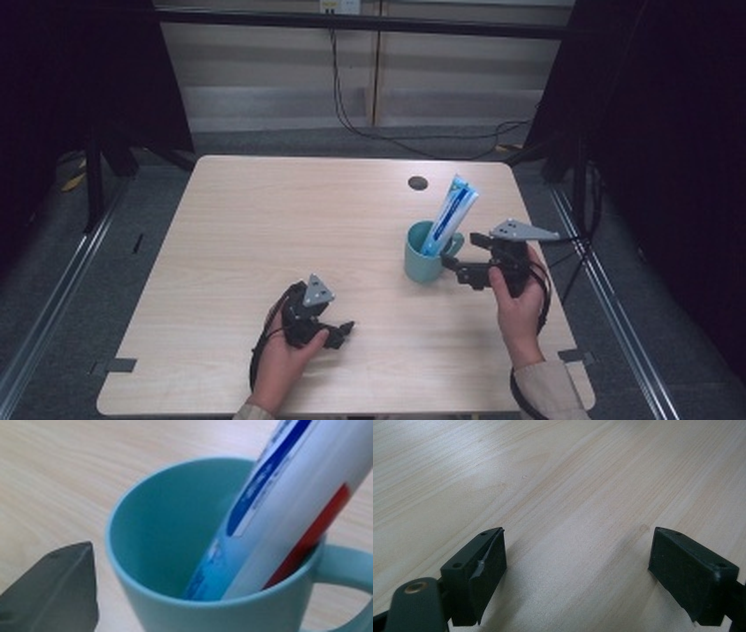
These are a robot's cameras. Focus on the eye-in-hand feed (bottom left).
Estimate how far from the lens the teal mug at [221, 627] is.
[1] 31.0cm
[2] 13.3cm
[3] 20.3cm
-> [2]
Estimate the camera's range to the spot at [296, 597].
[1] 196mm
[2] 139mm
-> [2]
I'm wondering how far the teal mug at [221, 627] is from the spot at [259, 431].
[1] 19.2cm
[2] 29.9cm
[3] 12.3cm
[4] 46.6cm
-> [2]
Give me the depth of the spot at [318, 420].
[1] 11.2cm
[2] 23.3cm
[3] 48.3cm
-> [1]
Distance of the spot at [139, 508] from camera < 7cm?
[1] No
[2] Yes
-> [1]
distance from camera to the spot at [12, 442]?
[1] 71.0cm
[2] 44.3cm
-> [2]
